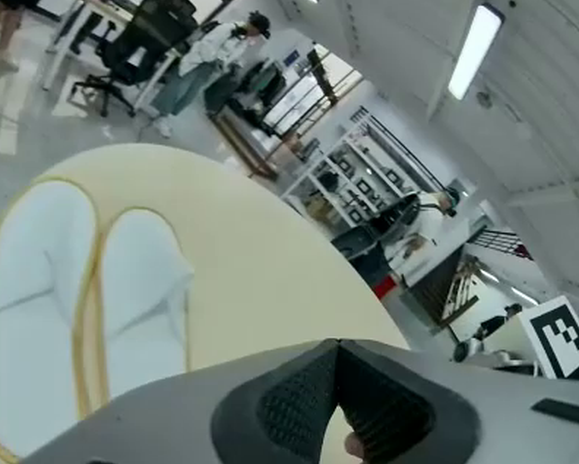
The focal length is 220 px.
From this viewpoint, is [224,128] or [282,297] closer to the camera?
[282,297]

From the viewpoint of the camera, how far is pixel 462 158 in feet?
9.527

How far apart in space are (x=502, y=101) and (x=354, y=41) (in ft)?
10.171

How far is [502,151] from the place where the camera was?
82.20 inches

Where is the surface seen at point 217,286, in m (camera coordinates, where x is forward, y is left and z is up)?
(0.335, 0.111, -0.081)

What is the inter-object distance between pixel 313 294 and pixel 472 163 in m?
3.958

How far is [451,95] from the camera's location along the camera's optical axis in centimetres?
228.5

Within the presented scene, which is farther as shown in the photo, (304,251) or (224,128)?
(224,128)

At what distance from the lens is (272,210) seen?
75.1 cm

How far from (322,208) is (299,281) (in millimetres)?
3107

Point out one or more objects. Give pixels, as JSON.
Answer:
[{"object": "slippers", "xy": [50, 297]}]

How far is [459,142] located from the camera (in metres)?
2.890

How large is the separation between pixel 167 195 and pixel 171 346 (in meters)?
0.280

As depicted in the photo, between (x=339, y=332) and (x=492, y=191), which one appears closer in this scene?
(x=339, y=332)

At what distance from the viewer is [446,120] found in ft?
9.357

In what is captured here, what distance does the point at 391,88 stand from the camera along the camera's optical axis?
11.049ft

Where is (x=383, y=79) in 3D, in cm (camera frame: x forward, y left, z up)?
(340.7, -164.1, 288.5)

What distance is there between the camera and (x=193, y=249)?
0.355m
